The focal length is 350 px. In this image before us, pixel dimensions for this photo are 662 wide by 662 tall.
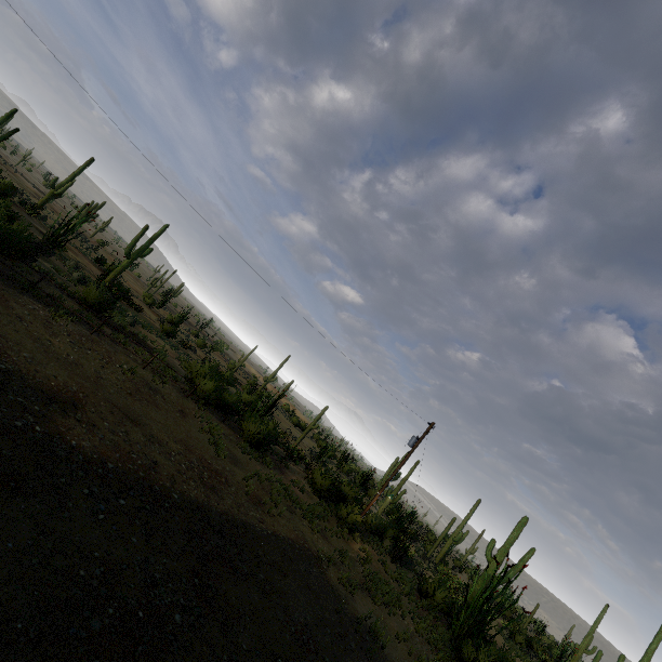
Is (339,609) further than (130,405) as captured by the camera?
No

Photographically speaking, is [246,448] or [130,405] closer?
[130,405]

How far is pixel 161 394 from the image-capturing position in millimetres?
14516

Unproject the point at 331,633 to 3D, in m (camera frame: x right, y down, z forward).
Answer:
(0.02, 7.80, 8.78)

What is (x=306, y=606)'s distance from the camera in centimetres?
891

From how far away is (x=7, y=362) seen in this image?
24.0 ft

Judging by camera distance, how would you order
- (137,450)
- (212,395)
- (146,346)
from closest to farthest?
(137,450) → (212,395) → (146,346)

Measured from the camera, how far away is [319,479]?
66.4 ft

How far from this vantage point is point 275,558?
32.6ft

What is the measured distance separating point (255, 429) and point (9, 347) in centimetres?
1185

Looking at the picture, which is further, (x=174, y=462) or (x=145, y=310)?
(x=145, y=310)

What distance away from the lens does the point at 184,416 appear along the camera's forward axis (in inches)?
568

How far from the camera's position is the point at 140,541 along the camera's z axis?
601cm

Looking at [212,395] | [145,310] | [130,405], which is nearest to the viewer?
[130,405]

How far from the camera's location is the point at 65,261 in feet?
97.1

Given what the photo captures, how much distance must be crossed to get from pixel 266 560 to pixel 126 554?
4900 millimetres

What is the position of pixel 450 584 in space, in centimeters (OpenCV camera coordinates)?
(1012, 2151, 2901)

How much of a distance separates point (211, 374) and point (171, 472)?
34.7ft

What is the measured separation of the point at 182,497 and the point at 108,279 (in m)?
25.6

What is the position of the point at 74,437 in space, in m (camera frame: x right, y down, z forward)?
(-5.23, 2.19, 6.95)

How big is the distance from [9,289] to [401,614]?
19.7 meters

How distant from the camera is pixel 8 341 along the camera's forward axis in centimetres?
829

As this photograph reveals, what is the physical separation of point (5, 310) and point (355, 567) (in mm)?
16297
